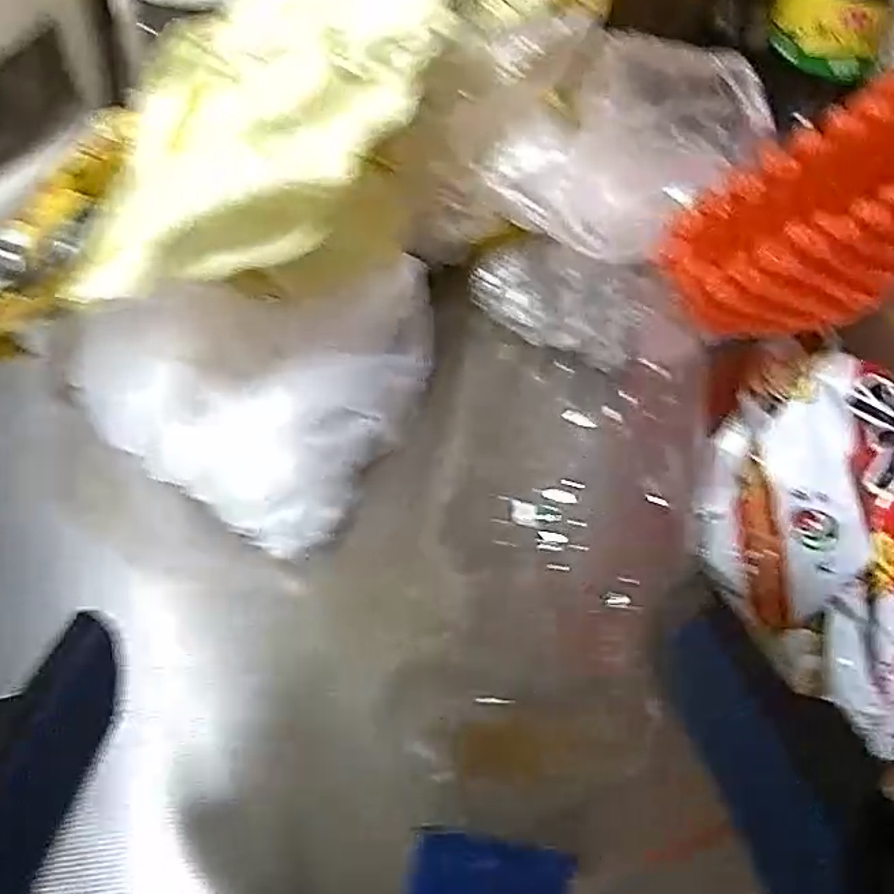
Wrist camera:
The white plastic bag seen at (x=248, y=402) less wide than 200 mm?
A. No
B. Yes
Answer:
B.
